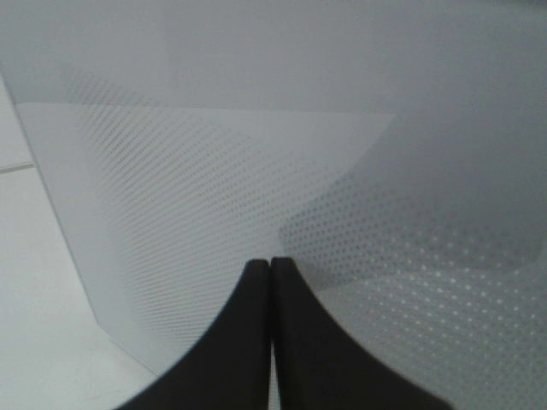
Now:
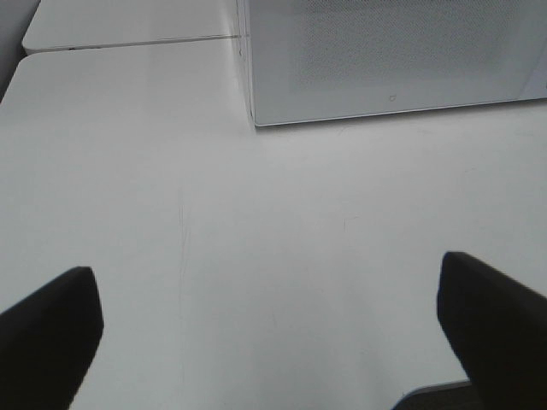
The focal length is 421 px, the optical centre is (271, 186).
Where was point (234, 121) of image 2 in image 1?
[77, 341]
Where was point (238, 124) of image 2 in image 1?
[84, 346]
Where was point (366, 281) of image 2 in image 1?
out of view
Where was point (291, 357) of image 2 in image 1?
out of view
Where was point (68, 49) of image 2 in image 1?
out of view
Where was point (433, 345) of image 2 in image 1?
out of view
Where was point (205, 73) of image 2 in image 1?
[26, 241]
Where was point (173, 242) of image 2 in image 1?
out of view
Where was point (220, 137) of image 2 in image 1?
[46, 390]
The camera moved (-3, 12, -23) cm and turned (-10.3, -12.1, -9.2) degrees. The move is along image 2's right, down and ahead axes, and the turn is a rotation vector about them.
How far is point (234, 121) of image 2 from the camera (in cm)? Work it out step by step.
In image 1: (77, 341)
Lens distortion: small
Without the rotation = (77, 341) rotated by (10.3, 12.1, 9.2) degrees = (168, 230)
Shift in y = 230 - 121 = 109 px
Pixels from centre = 230 - 186 = 44 px
Depth = (focal length × move down - pixels from centre × move ahead) / shift = (421 × 12 - 44 × (-23)) / 109 = (5052 - (-1012)) / 109 = 6064 / 109 = 55.6 cm
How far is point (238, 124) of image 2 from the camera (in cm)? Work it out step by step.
In image 1: (84, 346)
Lens distortion: small
Without the rotation = (84, 346) rotated by (10.3, 12.1, 9.2) degrees = (174, 235)
Shift in y = 235 - 124 = 111 px
Pixels from centre = 235 - 186 = 49 px
Depth = (focal length × move down - pixels from centre × move ahead) / shift = (421 × 12 - 49 × (-23)) / 111 = (5052 - (-1127)) / 111 = 6179 / 111 = 55.7 cm
